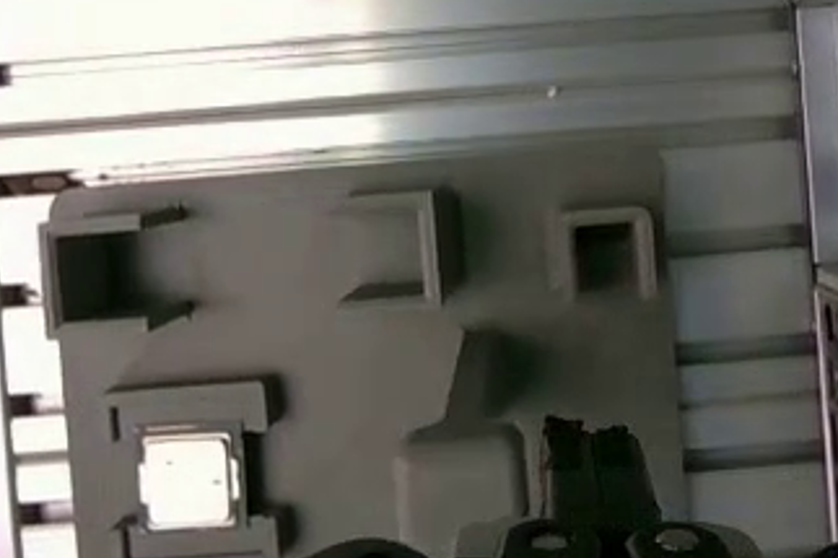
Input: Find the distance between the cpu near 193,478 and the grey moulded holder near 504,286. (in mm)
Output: approx 125 mm
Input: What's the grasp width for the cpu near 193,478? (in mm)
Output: 35 mm
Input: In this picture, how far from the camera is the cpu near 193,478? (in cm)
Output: Its depth is about 35.2 cm.
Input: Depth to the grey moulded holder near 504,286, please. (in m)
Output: It's about 0.368 m away.
